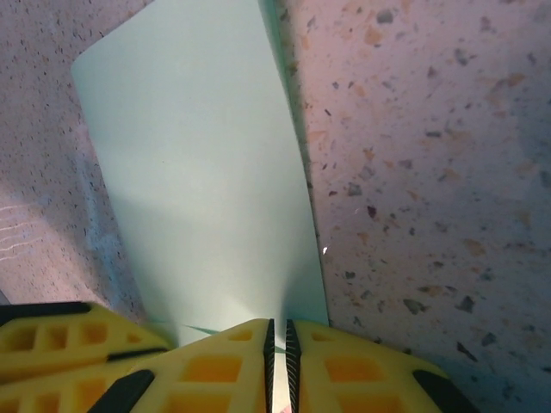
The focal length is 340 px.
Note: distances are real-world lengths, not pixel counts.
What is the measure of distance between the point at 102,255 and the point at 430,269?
0.159 m

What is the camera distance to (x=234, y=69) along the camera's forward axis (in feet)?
0.271

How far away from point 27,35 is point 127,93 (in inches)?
3.47

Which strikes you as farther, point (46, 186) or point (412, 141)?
point (46, 186)

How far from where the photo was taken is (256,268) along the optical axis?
0.097m

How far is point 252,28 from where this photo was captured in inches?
2.99

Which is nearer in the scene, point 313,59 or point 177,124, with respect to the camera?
point 313,59

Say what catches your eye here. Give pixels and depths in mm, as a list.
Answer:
- paper (198, 156): 100 mm

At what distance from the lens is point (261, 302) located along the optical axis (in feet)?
0.328

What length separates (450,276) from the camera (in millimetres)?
63

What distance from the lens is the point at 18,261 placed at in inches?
12.08

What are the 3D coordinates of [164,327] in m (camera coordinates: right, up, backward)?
(-0.049, -0.051, -0.146)

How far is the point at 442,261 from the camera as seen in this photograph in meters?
0.063

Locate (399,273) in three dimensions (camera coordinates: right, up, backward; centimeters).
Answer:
(2.5, -1.3, -6.9)

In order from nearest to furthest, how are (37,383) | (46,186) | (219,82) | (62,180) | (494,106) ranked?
(494,106), (219,82), (37,383), (62,180), (46,186)

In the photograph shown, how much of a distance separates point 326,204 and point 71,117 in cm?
13.4

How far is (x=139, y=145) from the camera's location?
120 mm

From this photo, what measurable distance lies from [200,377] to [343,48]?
0.237ft
